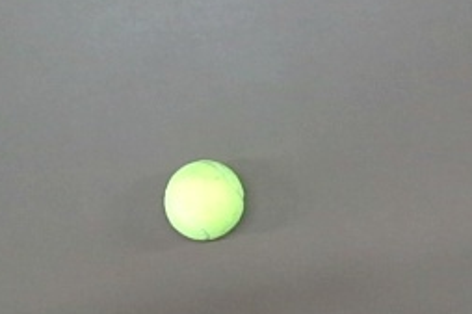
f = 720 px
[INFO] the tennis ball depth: 58.9 cm
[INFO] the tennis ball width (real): 6.4 cm
